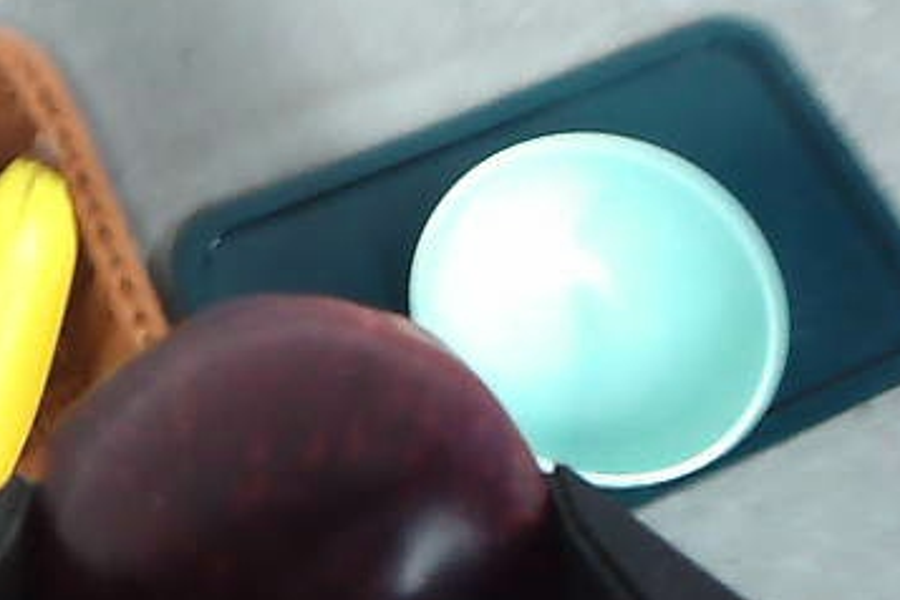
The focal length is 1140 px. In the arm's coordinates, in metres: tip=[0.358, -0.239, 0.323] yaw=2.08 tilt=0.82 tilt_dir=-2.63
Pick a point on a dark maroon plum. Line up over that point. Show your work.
Dark maroon plum: at (291, 571)
Spot straight below the gripper: (305, 506)
Offset right in the image: about -0.001 m
Offset up in the image: about -0.011 m
Image right, in the arm's axes = (cos(yaw), sin(yaw)) = (cos(2.08), sin(2.08)) = (-0.487, 0.873)
Image up, in the arm's axes = (-sin(yaw), cos(yaw)) = (-0.873, -0.487)
Move = offset right * image right + offset up * image up = -0.001 * (-0.487, 0.873) + (-0.011) * (-0.873, -0.487) = (0.010, 0.004) m
Goal = tip + move = (0.358, -0.239) + (0.010, 0.004) = (0.368, -0.235) m
Distance to move = sqrt(0.010^2 + 0.004^2) = 0.011 m
Already lined up (within 0.02 m)? 0.011 < 0.02, so yes
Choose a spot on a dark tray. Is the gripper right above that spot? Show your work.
Dark tray: at (833, 218)
Spot straight below the gripper: (305, 506)
Offset right in the image: about 0.208 m
Offset up in the image: about 0.178 m
Image right, in the arm's axes = (cos(yaw), sin(yaw)) = (cos(2.08), sin(2.08)) = (-0.487, 0.873)
Image up, in the arm's axes = (-sin(yaw), cos(yaw)) = (-0.873, -0.487)
Move = offset right * image right + offset up * image up = 0.208 * (-0.487, 0.873) + 0.178 * (-0.873, -0.487) = (-0.257, 0.095) m
Goal = tip + move = (0.358, -0.239) + (-0.257, 0.095) = (0.101, -0.144) m
Distance to move = sqrt((-0.257)^2 + 0.095^2) = 0.274 m
Lined up (within 0.02 m)? 0.274 >= 0.02, so no
